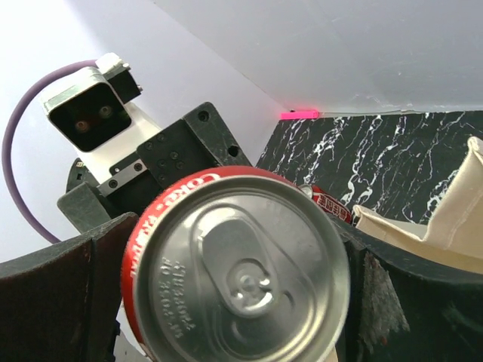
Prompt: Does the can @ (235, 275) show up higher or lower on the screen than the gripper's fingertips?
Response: lower

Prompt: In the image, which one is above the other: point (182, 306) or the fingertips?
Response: the fingertips

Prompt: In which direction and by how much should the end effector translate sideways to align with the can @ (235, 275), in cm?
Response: 0.5 right

